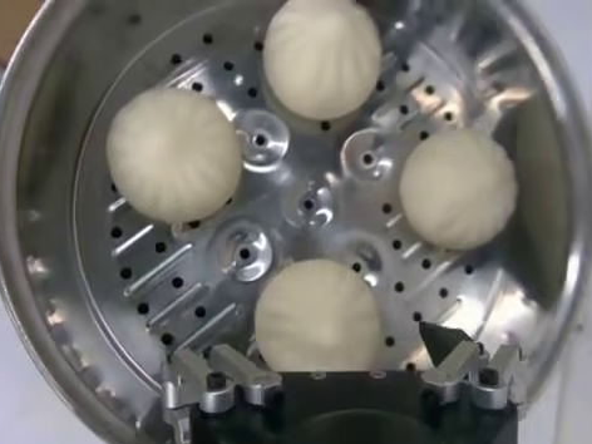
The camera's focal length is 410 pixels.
Prompt: Not the length, the width: how wide is the small round cream-white steamed baozi at (x=174, y=161) (mm)? No need to be exact. Tell me briefly.
Response: About 69 mm, judging by the image.

Prompt: What distance separates the small round cream-white steamed baozi at (x=174, y=161) from the camera (mm)? No need to be exact. Tell me briefly.
Response: 209 mm.

